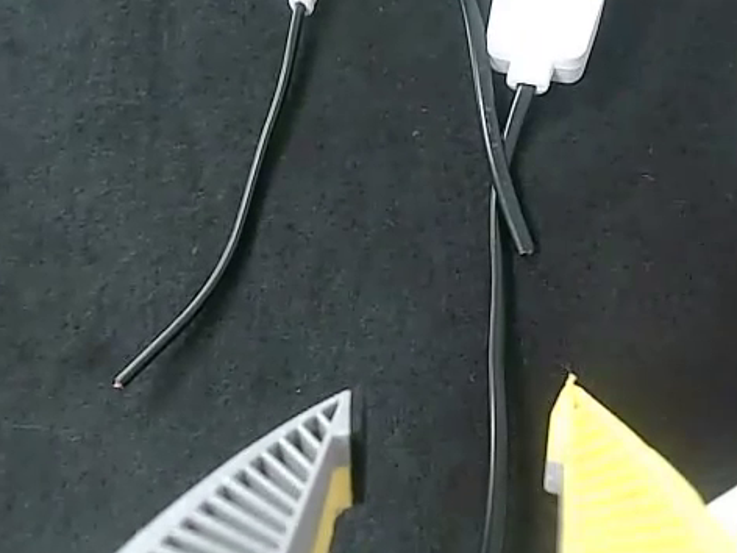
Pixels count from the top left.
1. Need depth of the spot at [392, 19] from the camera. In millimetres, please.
Approximately 223 mm.
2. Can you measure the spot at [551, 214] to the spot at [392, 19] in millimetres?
It comes to 82 mm.
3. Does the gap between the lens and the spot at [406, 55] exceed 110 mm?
Yes.
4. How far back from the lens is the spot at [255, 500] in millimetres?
It's about 99 mm away.
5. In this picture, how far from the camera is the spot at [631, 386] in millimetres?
Its depth is about 174 mm.
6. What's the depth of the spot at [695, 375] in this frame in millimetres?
The spot at [695, 375] sits about 172 mm away.
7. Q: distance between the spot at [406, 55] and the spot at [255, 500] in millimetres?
Roughly 157 mm in a straight line.
